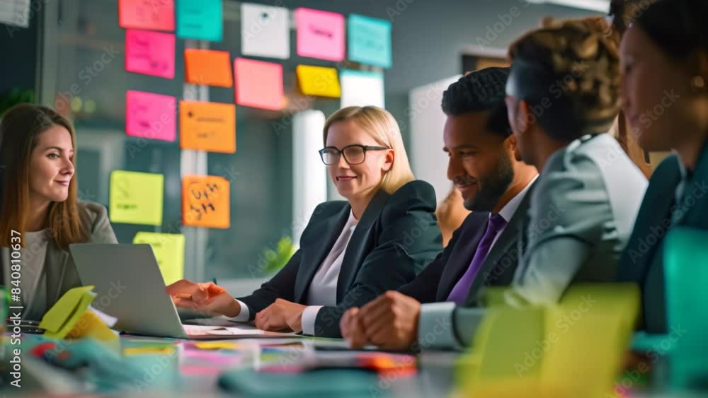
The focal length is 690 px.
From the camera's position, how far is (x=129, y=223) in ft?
11.6

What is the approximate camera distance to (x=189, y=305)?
194 centimetres

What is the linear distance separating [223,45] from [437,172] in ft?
4.82

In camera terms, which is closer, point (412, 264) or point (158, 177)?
point (412, 264)

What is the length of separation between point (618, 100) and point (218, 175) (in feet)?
9.28

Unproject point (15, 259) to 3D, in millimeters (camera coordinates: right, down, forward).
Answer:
(-976, 174, 2004)

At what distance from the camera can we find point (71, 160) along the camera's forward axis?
2230 mm

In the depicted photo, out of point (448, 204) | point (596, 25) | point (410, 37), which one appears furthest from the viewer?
point (410, 37)

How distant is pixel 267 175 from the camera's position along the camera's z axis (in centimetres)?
392

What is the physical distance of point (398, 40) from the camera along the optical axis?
4.43 m

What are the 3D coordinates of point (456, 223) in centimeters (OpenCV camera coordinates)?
(38, 9, 258)

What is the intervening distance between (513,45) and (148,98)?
2712 millimetres

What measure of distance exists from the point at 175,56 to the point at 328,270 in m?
2.02

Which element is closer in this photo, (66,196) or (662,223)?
(662,223)

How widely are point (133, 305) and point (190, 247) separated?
2.20 metres

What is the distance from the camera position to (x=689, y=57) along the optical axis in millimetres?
976

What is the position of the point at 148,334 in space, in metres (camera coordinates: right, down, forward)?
(-0.44, 0.29, 1.50)

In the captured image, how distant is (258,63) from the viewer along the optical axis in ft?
12.6

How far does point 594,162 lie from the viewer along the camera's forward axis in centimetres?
109

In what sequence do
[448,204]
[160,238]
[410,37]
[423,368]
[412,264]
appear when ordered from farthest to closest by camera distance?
[410,37] > [160,238] > [448,204] > [412,264] > [423,368]

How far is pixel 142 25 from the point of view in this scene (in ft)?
11.8

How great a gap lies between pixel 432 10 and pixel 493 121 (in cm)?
330

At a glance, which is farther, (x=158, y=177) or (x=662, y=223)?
(x=158, y=177)
